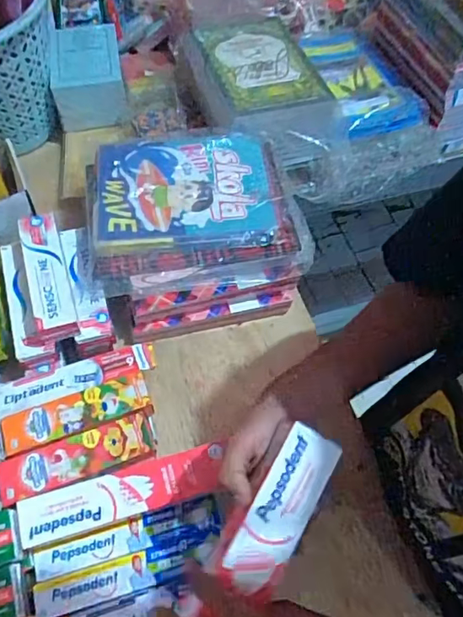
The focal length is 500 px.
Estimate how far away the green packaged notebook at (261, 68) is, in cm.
72.6
